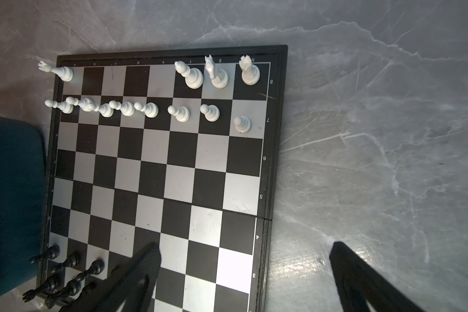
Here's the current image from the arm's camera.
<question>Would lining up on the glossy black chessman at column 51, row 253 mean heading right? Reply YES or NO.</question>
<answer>NO</answer>
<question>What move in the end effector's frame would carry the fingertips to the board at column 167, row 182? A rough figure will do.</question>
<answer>Shift 8 cm to the left, 3 cm down and 10 cm forward.</answer>
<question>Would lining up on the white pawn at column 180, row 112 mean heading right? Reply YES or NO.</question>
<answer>NO</answer>
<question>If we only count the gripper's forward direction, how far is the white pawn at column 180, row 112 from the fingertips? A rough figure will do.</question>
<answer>About 12 cm, forward only.</answer>
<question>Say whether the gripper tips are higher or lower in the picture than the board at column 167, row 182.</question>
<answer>In the picture, the gripper tips appear lower than the board at column 167, row 182.</answer>
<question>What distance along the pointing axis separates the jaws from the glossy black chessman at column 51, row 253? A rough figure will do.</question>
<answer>Still 9 cm.</answer>
